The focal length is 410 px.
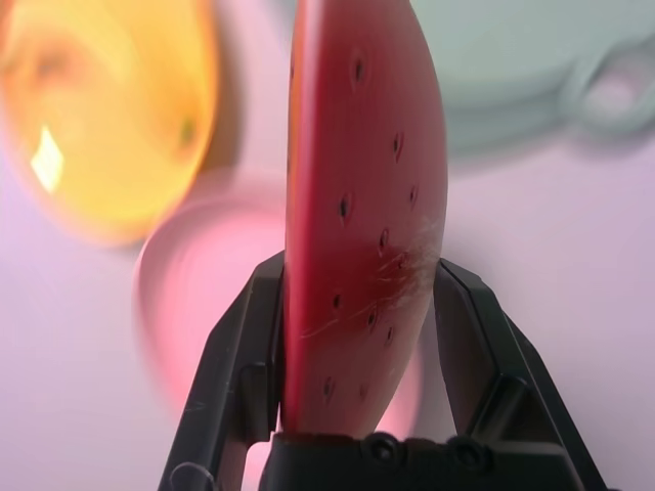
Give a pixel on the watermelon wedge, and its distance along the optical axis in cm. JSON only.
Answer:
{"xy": [358, 216], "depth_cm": 8.3}

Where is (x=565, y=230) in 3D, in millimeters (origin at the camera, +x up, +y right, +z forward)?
(7, 102, 173)

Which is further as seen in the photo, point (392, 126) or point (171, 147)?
point (171, 147)

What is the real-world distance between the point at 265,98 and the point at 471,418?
19.1 centimetres

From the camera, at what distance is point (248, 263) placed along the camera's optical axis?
0.810 ft

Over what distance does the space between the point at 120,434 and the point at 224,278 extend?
220 millimetres

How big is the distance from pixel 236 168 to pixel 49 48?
16.4 cm

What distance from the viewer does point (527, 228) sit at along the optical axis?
0.18 meters

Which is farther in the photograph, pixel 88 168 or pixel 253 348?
pixel 88 168

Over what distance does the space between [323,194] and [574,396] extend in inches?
7.10

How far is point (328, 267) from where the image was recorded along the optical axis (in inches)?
3.14

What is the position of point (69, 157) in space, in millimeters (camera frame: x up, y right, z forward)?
(65, -185, 286)

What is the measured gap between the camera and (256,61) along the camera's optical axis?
218mm

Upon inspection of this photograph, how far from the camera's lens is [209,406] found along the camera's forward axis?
72 mm

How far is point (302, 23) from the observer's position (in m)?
0.07

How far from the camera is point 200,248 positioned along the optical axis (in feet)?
0.85

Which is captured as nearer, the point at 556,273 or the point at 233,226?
the point at 556,273

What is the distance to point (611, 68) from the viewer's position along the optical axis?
15.3 centimetres
